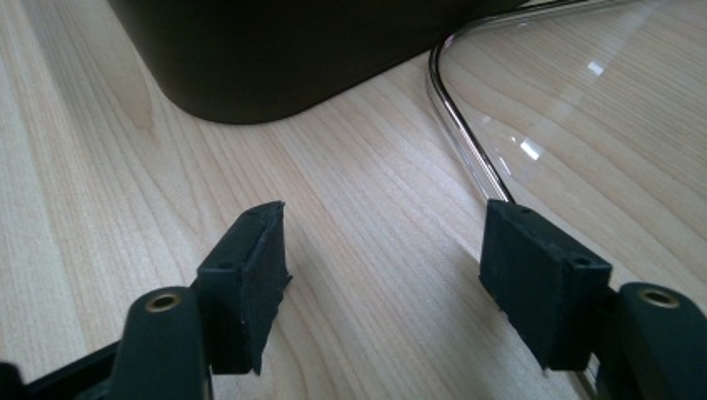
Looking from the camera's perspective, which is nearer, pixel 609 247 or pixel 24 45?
pixel 609 247

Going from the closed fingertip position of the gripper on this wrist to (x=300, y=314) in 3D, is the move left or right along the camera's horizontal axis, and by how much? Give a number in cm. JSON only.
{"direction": "left", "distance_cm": 2.3}

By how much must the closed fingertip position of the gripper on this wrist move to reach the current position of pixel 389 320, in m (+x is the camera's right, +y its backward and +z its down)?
(0.001, 0.014, 0.024)

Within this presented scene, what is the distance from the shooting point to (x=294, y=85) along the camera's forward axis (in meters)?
0.126

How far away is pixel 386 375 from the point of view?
9.2 centimetres

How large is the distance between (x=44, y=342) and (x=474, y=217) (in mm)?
127

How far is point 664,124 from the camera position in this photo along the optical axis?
0.442ft

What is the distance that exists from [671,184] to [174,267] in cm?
16.3

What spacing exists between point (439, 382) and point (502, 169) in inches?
2.86

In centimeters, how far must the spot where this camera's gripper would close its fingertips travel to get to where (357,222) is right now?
0.8

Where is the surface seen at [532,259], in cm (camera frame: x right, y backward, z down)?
(3.5, -7.0, 1.1)

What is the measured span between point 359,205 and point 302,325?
0.041 meters

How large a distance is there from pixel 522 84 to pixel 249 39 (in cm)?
10.7

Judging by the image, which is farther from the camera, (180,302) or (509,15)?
(509,15)

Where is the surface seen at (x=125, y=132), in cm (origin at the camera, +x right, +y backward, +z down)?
(-8.4, -13.4, -2.6)

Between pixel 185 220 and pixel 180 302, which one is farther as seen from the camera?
pixel 185 220

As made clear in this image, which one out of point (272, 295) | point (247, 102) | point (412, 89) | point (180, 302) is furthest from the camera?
point (412, 89)

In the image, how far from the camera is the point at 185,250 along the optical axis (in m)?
0.109

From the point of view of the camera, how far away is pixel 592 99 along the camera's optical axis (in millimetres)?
141

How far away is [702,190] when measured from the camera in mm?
120

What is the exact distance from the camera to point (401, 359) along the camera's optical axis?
0.094m

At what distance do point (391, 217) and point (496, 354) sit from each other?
48mm

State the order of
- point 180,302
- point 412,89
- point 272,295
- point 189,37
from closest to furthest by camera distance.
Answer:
point 180,302
point 272,295
point 189,37
point 412,89

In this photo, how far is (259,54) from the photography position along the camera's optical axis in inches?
4.34

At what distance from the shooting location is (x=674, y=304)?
56mm

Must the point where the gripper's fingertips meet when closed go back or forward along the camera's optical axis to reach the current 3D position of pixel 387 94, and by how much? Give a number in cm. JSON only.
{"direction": "forward", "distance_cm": 3.1}

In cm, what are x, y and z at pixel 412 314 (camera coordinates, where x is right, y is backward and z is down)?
(1.7, -10.0, 3.1)
